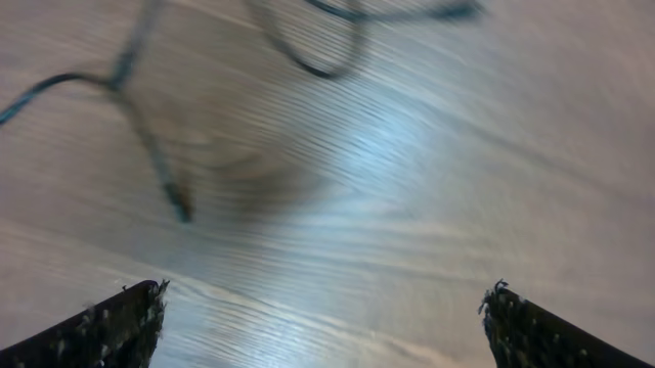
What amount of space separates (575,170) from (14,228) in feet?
1.603

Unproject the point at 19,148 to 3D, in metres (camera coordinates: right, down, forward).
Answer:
(-0.240, -0.028, 0.256)

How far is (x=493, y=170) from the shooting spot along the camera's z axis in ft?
0.981

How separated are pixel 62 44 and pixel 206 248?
0.190 metres

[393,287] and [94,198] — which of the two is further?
[393,287]

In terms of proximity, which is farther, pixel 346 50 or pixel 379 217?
pixel 379 217

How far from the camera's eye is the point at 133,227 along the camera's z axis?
0.904 feet

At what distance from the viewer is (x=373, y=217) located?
29.5 centimetres

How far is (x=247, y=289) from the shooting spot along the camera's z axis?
11.62 inches

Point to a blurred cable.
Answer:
(154,153)

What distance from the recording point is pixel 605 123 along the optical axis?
30.2 cm

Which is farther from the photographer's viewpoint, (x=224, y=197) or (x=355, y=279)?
(x=355, y=279)

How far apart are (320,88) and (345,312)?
0.663ft

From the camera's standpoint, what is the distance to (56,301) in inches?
11.04

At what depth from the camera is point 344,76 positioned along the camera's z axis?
271mm

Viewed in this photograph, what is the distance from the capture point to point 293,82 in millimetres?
268

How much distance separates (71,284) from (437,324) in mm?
331

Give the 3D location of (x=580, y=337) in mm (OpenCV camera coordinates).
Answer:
(50, 30, 65)
